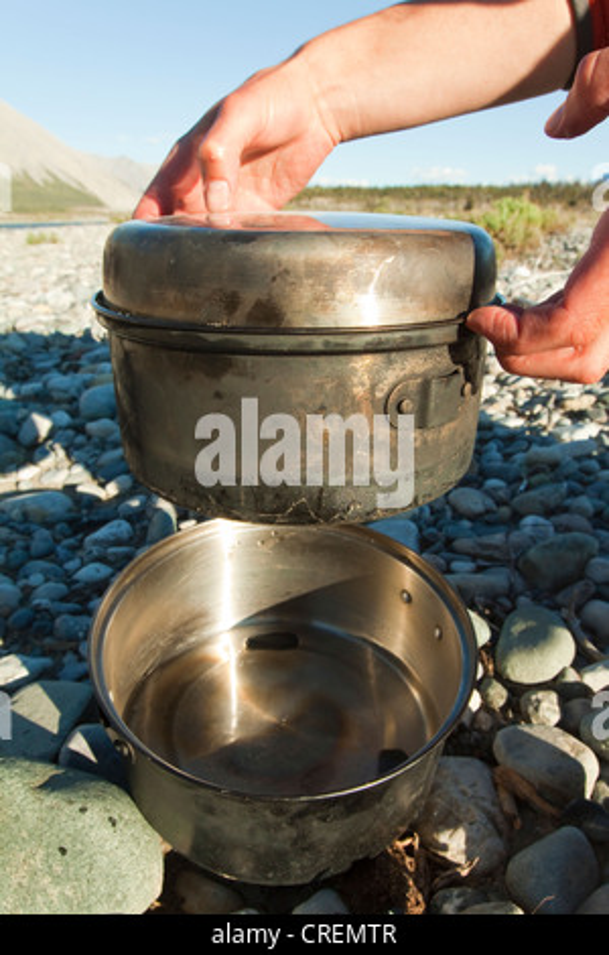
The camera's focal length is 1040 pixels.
Lengthwise, the pot lid at (295, 269) comes in at around 18.6 centimeters.
Measured across, the gray river stone at (463, 815) comes to 5.2 centimeters.
The span of the large pot at (297, 360) from edge to edge is 17.7 centimeters.
From the lens, the pot lid at (295, 269) is about 48.5 centimeters away.
